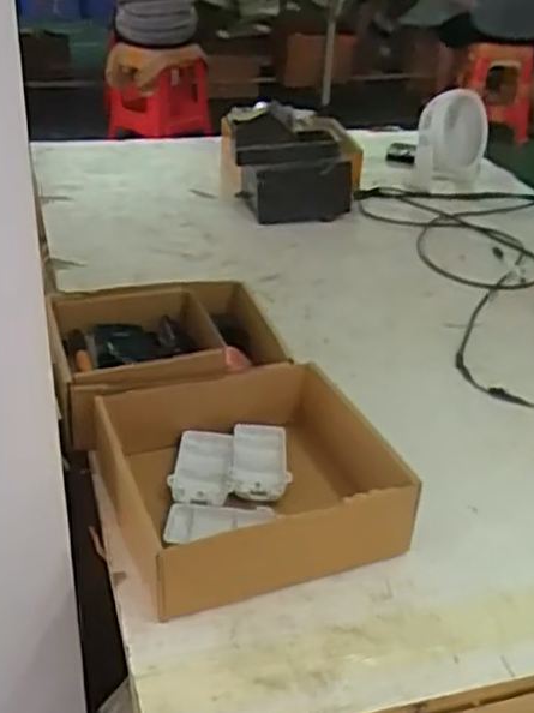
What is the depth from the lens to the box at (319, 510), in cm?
65.1
